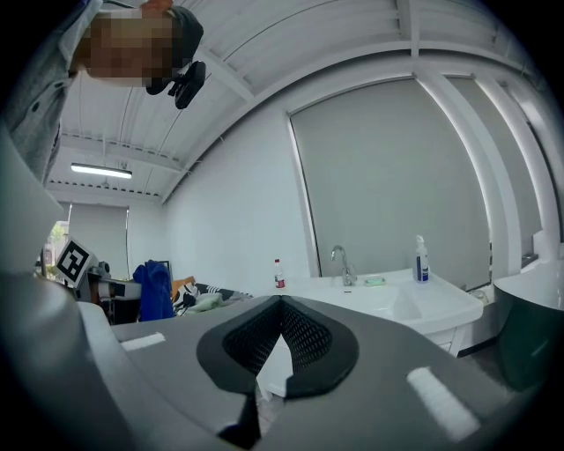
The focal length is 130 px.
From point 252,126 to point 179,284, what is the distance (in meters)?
2.395

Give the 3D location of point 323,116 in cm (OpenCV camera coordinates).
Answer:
(41.3, -111.1, 106.3)

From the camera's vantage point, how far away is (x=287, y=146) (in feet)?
3.540

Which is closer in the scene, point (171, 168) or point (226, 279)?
point (226, 279)

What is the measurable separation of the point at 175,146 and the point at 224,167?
118.4cm

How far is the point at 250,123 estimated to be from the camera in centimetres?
136.2

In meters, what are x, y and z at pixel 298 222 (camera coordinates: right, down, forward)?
(0.122, -0.046, 0.999)

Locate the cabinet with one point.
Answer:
(440, 337)

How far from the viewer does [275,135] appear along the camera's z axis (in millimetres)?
1156

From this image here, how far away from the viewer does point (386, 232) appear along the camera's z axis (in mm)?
824

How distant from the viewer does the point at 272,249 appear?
1.107 metres

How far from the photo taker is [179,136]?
150.9 centimetres

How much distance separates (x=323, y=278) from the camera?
2.831 ft

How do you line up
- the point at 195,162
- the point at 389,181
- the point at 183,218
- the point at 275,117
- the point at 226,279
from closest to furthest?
the point at 389,181 < the point at 275,117 < the point at 226,279 < the point at 195,162 < the point at 183,218

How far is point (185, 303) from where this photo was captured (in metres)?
1.049

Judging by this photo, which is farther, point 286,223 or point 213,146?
point 213,146

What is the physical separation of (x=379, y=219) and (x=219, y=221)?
5.308 ft

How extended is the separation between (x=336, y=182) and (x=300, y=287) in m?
0.853

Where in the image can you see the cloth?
(154, 292)
